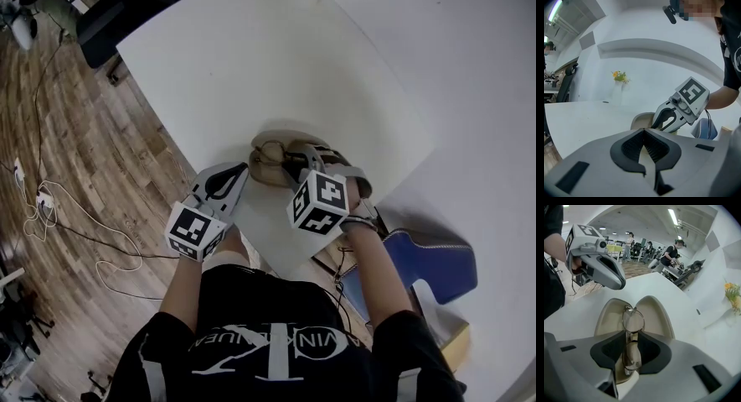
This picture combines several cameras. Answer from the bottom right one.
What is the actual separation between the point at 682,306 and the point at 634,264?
132.58 inches

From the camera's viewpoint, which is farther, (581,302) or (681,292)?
(681,292)

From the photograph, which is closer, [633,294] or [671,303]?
[633,294]

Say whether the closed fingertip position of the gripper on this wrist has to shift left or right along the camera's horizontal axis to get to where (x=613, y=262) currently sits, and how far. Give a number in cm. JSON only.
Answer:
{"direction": "left", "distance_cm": 4.3}

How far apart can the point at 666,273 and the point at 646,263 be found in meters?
3.367

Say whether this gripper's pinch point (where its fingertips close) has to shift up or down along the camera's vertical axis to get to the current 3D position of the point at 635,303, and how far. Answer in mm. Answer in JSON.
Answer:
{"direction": "up", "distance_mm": 50}

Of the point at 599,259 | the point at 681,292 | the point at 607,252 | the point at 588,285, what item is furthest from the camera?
the point at 588,285

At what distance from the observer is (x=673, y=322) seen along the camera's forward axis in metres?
0.219

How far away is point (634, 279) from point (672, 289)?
0.968ft

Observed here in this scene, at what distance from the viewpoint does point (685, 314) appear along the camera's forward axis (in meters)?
0.290

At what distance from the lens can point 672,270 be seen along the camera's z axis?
138.2 centimetres

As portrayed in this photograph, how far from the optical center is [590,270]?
0.229 ft

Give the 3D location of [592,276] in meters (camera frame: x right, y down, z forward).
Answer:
(-0.091, -0.052, 0.078)

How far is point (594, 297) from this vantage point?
0.147 metres

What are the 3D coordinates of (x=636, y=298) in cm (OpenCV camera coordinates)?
(-2.1, -1.8, 21.6)

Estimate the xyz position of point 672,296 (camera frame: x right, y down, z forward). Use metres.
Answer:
(0.178, -0.042, 0.339)

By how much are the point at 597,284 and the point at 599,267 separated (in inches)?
56.00

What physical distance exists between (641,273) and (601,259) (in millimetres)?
2500

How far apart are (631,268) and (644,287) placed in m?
2.590

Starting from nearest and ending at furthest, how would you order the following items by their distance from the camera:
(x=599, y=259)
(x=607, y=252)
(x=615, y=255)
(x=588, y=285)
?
(x=599, y=259) → (x=607, y=252) → (x=588, y=285) → (x=615, y=255)

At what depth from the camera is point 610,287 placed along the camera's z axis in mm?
99

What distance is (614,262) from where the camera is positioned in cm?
11.4

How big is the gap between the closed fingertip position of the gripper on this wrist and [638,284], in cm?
22.2

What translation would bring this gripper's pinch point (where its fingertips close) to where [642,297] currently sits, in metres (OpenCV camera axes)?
(0.022, -0.077, 0.127)

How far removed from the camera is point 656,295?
0.275 metres

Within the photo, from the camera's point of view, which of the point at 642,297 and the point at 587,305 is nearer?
the point at 587,305

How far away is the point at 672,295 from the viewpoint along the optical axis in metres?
0.343
